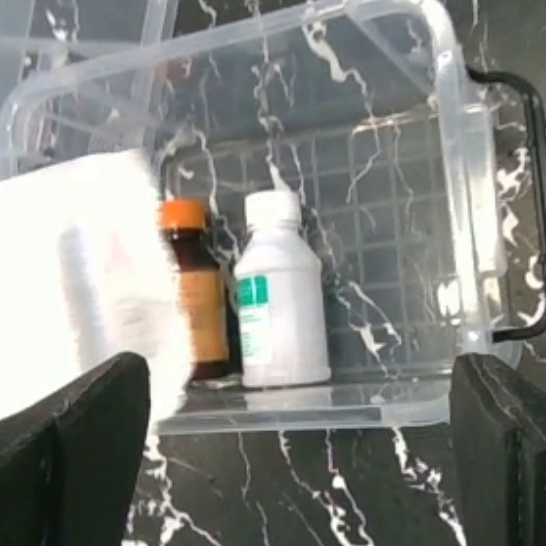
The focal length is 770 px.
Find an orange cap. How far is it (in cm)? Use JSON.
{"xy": [179, 214], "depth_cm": 42.0}
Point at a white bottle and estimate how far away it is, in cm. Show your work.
Location: (280, 269)
Edges: (237, 291), (319, 284)
Span in the image = √((319 − 237)² + (291 − 284)²) = 82 px
True span ≈ 4.2 cm
Depth = focal length × true span / span in the image = 770 × 4.2 / 82 = 39.4 cm
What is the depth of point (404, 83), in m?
0.376
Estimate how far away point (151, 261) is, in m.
0.254
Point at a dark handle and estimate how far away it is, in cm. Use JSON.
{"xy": [537, 122], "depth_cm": 38.5}
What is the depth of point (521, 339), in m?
0.381
